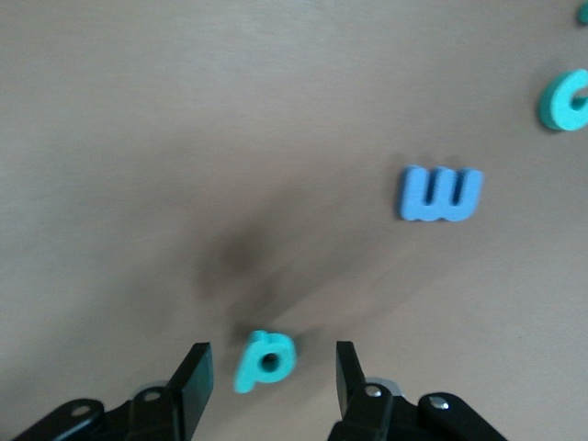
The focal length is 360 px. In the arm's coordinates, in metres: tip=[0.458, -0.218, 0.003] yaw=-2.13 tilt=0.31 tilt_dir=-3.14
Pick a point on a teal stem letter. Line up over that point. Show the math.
Teal stem letter: at (265, 359)
Where the gripper would land: (273, 351)
Gap right in the picture ≈ -0.004 m
Gap up in the picture ≈ -0.009 m
Picture right, in the arm's axes = (cos(yaw), sin(yaw)) = (cos(-2.13), sin(-2.13)) = (-0.531, -0.848)
Picture up, in the arm's axes = (-sin(yaw), cos(yaw)) = (0.848, -0.531)
Move = gap right × picture right + gap up × picture up = -0.004 × (-0.531, -0.848) + (-0.009) × (0.848, -0.531) = (-0.006, 0.008) m
New position = tip + move = (0.458, -0.218) + (-0.006, 0.008) = (0.452, -0.210) m
Length of the move = √((-0.006)² + 0.008²) = 0.010 m
Lined up before the move (within 0.02 m)? 0.010 < 0.02, so yes
